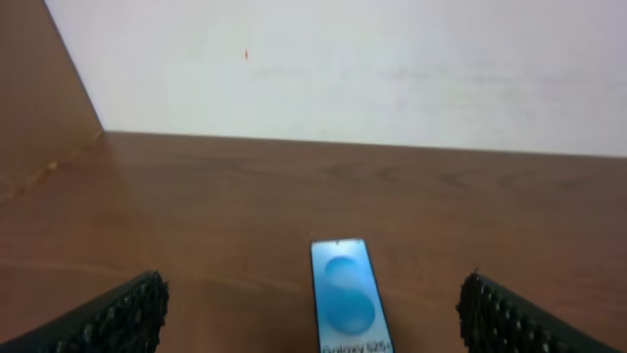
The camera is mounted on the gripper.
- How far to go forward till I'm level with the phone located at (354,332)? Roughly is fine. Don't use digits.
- Fifteen centimetres.
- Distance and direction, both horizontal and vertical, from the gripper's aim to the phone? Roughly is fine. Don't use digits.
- Right by four centimetres, down by twenty-two centimetres.
